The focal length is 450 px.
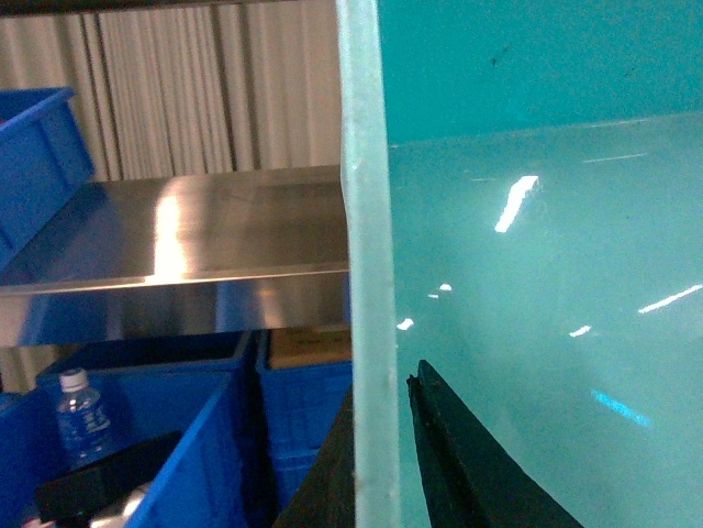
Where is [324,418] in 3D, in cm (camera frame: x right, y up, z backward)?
(-6.4, -25.2, -77.9)

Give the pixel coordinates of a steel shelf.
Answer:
[188, 253]

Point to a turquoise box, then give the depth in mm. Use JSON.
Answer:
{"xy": [527, 276], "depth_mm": 160}

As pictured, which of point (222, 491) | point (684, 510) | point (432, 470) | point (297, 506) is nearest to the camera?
point (297, 506)

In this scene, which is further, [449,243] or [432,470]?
[449,243]

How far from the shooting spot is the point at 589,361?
0.513 ft

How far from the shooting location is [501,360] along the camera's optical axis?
15.4 centimetres

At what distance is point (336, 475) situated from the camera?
0.067 metres

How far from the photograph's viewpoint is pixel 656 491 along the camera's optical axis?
14.9 centimetres

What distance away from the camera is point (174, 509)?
0.511m

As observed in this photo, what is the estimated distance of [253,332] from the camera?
91.4 centimetres

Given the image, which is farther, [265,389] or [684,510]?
[265,389]

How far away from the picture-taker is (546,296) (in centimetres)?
15.9

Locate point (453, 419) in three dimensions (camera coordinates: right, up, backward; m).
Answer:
(0.017, -0.026, -0.081)

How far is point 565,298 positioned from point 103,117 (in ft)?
5.760

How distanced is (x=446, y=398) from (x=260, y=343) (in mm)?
799

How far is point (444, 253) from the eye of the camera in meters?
0.160

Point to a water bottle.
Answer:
(80, 413)

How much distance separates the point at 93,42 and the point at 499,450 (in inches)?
72.52

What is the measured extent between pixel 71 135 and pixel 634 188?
931mm
